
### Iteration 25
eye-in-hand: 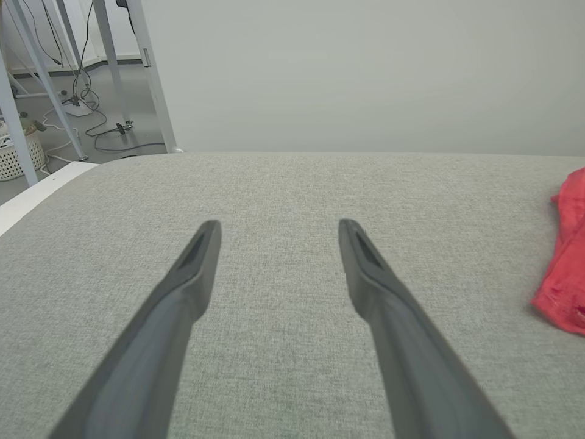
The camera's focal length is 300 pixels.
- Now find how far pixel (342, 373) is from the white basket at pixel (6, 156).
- approx. 139.2 centimetres
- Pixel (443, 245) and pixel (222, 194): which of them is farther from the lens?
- pixel (222, 194)
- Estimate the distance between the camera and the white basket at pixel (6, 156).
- approx. 98.0 centimetres

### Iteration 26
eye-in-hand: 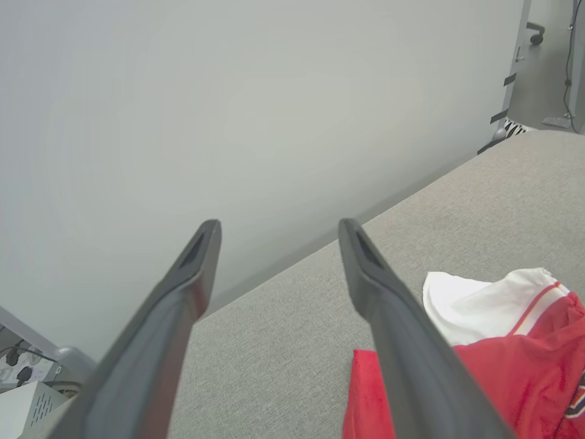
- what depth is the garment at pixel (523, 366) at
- approx. 25.9 centimetres
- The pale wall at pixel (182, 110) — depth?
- approx. 43.7 centimetres
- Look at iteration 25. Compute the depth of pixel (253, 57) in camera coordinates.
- approx. 53.8 centimetres
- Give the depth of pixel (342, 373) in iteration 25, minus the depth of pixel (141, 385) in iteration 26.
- 11.6 centimetres

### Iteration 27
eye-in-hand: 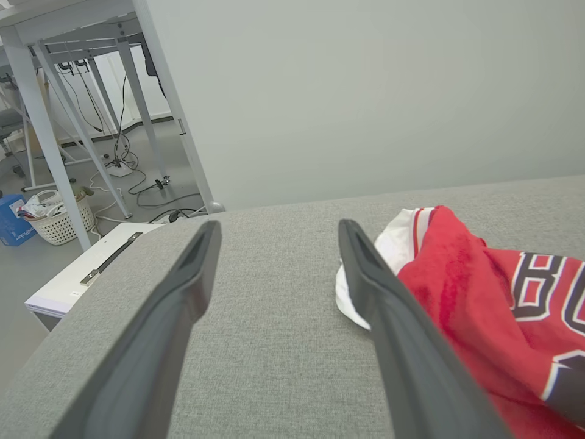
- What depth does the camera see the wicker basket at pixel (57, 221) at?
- approx. 111.8 centimetres
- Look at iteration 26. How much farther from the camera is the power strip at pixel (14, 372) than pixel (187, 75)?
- approx. 38.3 centimetres
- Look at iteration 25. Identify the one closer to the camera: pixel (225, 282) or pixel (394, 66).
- pixel (225, 282)
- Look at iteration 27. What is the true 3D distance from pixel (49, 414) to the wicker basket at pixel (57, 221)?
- approx. 118.9 centimetres
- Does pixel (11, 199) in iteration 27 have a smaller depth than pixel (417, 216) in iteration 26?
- no
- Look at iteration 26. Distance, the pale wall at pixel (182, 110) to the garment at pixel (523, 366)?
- approx. 49.6 centimetres
